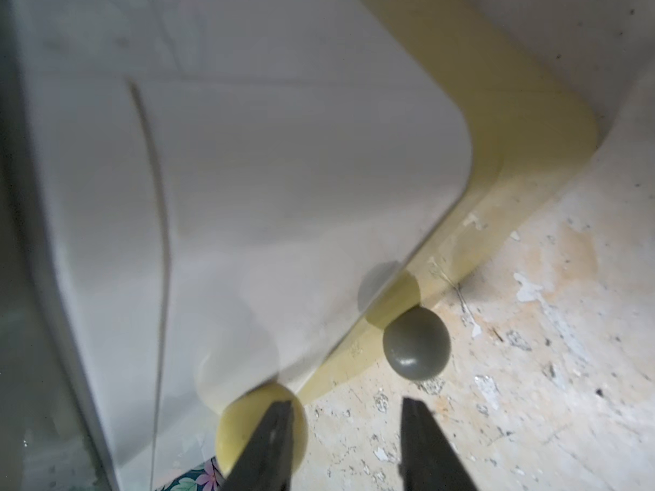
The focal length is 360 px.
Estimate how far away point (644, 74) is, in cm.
11.0
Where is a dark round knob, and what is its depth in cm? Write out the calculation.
Pixel: (418, 334)
Edge pixels: (389, 363), (446, 327)
Size in the image = sqrt((446 - 389)^2 + (363 - 327)^2) = 67 px
Physical size ≈ 2.7 cm
Distance from the camera = focal length * physical size / size in the image = 360 * 2.7 / 67 = 14.5 cm
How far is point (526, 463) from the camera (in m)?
0.163
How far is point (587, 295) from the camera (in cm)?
13.2
